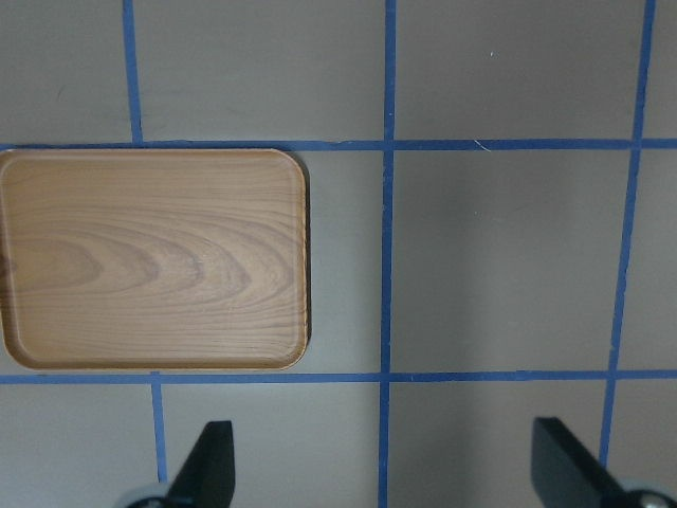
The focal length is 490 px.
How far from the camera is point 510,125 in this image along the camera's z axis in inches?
18.64

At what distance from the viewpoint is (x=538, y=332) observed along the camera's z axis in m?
0.512

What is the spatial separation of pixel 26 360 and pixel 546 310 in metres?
0.544

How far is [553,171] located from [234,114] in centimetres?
31.6

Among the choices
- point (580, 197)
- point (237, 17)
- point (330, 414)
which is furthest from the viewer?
point (330, 414)

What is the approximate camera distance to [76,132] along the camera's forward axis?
471mm

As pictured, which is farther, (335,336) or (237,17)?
(335,336)

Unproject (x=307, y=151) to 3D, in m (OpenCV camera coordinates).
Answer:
(-0.035, -0.098, 0.476)

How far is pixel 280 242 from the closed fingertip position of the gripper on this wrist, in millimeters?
345

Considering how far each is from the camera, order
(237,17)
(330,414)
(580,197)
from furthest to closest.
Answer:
(330,414) > (580,197) > (237,17)

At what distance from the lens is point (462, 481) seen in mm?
543

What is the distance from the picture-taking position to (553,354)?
0.517 metres

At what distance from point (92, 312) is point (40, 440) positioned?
16.2 cm

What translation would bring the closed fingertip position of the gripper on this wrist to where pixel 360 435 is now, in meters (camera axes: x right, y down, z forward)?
(0.007, 0.140, 0.371)

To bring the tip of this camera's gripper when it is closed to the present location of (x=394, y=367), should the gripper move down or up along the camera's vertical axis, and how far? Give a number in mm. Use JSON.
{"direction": "down", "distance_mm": 63}

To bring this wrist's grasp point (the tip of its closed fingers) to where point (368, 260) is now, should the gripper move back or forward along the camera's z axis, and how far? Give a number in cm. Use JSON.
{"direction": "forward", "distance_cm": 33.6}

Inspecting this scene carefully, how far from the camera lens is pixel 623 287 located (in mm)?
505

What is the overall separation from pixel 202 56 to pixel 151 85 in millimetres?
56

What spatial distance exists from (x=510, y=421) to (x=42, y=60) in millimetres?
594

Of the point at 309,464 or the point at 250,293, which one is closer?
the point at 250,293

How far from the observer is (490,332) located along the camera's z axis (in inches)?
20.16

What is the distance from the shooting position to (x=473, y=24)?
456mm

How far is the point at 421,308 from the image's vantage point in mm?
507

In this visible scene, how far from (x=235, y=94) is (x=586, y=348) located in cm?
44.2

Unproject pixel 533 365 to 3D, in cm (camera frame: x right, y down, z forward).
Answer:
(20.2, 12.0, 51.9)

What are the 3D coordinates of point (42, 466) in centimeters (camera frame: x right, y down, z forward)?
(-33.0, 23.4, 53.5)

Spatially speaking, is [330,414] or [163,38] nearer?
[163,38]
